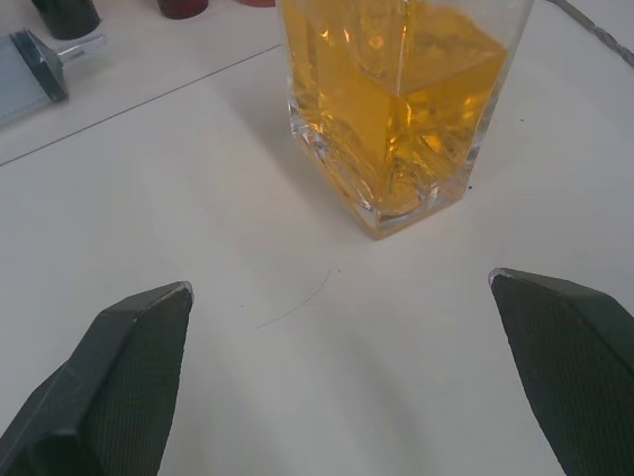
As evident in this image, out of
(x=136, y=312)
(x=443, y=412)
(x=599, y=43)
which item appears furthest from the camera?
(x=599, y=43)

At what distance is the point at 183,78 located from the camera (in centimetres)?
28.5

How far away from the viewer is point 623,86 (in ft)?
0.827

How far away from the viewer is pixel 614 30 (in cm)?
28.2

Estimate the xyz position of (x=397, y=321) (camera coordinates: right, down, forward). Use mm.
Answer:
(32, 33, 178)

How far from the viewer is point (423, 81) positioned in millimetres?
148

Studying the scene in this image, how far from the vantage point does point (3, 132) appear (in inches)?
10.30

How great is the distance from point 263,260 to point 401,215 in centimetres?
6.5

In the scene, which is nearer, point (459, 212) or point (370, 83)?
point (370, 83)

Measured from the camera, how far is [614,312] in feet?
0.236

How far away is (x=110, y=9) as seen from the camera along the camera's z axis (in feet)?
1.115

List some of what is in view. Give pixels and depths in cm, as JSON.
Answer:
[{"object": "square bottle", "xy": [398, 86], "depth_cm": 14.6}]

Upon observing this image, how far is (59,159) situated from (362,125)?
0.183m

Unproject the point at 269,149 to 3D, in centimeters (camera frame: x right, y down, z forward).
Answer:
(-2.6, -4.8, 24.2)

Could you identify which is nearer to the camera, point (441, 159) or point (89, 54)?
point (441, 159)

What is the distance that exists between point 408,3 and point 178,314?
0.355 feet

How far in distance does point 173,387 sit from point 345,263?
0.121m

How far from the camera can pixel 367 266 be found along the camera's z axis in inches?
7.68
